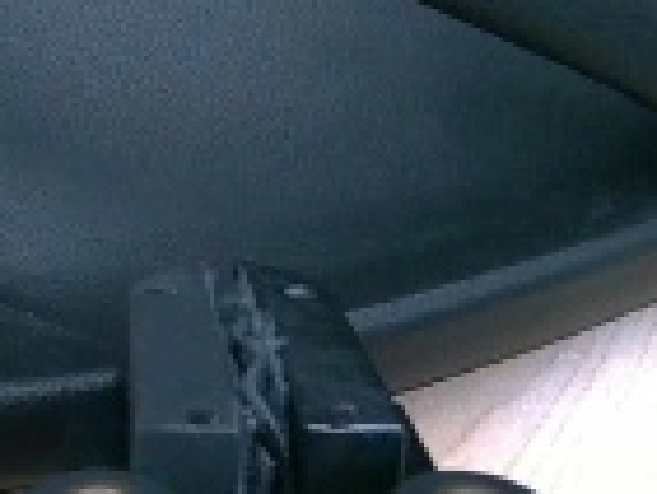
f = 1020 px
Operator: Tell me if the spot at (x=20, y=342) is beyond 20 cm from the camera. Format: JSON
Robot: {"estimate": false}
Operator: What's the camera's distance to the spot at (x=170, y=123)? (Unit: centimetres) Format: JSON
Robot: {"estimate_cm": 11.8}
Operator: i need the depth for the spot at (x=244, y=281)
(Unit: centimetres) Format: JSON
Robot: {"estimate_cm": 10.1}
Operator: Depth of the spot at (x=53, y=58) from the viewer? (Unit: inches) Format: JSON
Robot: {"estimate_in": 4.6}
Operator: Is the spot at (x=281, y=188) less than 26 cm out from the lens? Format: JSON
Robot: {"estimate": true}
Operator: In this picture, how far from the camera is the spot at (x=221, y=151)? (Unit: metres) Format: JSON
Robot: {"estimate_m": 0.119}
